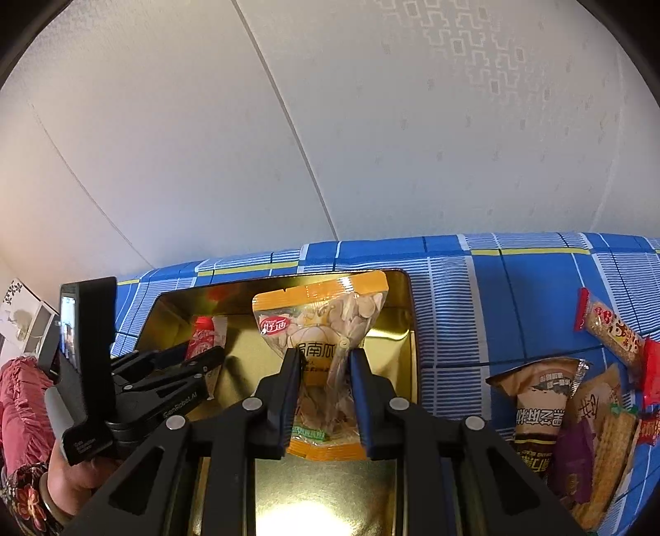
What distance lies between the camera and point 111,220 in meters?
0.328

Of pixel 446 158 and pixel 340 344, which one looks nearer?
pixel 340 344

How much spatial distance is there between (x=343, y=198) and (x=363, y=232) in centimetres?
5.4

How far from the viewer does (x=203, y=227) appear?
33.3 centimetres

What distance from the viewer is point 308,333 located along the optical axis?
0.407 feet

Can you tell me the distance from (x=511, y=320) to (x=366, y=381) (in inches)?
6.36

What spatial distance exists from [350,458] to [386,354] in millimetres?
104

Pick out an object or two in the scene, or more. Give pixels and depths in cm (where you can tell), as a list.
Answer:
- plaid cloth (495, 297): 18.5 cm
- long red-ended bar (611, 330)
- red floral sleeve (21, 412)
- red packet (204, 334): 24.7 cm

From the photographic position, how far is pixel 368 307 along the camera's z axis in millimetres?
128

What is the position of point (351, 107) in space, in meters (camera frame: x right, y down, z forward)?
(0.025, -0.158, 0.182)

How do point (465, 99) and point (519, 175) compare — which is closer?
point (465, 99)

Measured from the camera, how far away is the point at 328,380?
113 mm

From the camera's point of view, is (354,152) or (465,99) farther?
(354,152)

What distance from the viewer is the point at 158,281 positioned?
1.234ft

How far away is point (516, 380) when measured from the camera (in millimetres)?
123

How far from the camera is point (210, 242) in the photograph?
1.173ft

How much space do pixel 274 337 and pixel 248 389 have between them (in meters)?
0.114

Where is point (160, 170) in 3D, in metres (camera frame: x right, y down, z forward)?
(-0.210, -0.149, 0.251)
